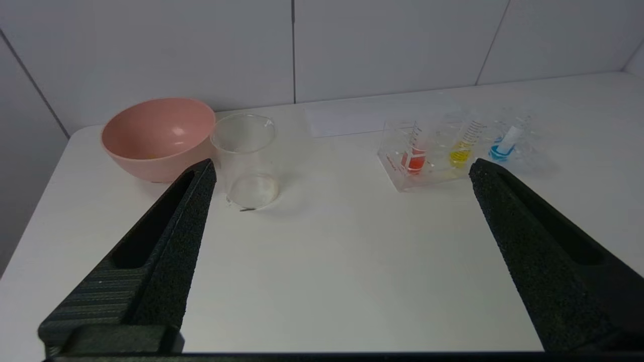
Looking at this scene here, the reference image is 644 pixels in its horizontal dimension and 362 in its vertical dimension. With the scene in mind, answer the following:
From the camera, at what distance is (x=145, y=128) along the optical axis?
0.483 m

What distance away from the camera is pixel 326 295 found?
0.354 metres

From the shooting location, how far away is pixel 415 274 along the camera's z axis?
0.372 meters

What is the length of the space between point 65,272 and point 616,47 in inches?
42.60

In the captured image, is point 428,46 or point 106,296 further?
point 428,46

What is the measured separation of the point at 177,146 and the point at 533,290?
1.646ft

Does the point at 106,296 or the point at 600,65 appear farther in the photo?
the point at 600,65

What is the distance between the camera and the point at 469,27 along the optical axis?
0.600m

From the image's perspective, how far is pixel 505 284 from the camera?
366 mm

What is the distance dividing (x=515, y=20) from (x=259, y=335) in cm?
68.8

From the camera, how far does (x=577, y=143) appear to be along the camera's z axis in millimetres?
538

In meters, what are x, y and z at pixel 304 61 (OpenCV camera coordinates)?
(-0.025, -0.208, 0.575)

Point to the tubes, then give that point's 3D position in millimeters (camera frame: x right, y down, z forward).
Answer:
(414, 160), at (139, -26, 471)

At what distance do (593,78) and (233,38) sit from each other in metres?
0.744

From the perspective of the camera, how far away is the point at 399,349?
1.042 ft

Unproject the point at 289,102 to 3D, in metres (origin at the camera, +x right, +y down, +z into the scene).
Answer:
(-0.057, -0.146, 0.627)

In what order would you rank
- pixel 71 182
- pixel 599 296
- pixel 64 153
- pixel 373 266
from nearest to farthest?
pixel 599 296 < pixel 373 266 < pixel 71 182 < pixel 64 153

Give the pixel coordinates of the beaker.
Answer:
(246, 158)

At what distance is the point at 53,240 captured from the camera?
1.281 ft
